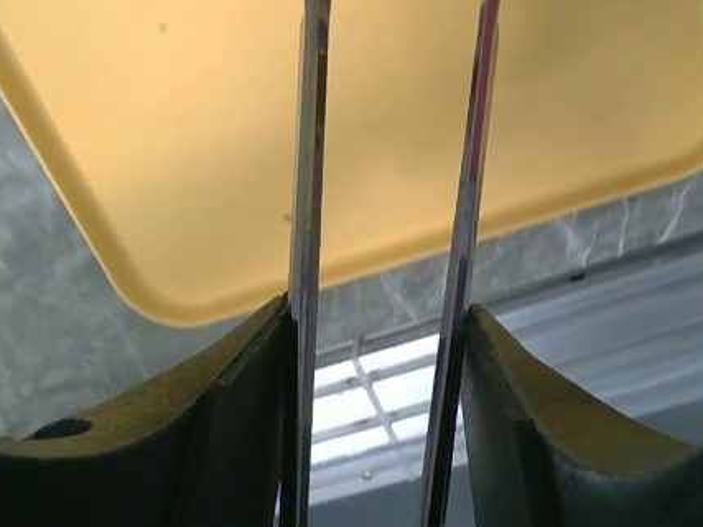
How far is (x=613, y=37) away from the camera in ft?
0.868

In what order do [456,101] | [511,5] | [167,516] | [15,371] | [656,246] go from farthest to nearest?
1. [15,371]
2. [656,246]
3. [456,101]
4. [511,5]
5. [167,516]

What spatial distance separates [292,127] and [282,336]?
0.182 m

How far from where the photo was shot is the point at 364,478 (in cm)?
38.5

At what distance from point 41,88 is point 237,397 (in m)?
0.254

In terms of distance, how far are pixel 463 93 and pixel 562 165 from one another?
0.190 ft

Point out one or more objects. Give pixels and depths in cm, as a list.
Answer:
- yellow tray [129,86]: 29.4 cm

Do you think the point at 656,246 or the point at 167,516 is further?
the point at 656,246

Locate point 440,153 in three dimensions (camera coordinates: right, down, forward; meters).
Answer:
(0.041, -0.051, 0.295)

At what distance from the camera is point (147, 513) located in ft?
0.216

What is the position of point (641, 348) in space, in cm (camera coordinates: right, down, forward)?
(15.4, 4.5, 33.2)

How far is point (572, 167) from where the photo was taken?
29.1 centimetres

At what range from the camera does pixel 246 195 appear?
31.2 cm

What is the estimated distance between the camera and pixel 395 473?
0.381m

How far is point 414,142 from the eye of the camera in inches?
11.55

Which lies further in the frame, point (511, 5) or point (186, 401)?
point (511, 5)

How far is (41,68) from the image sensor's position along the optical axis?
293 mm

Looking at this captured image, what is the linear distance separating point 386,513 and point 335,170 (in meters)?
0.218
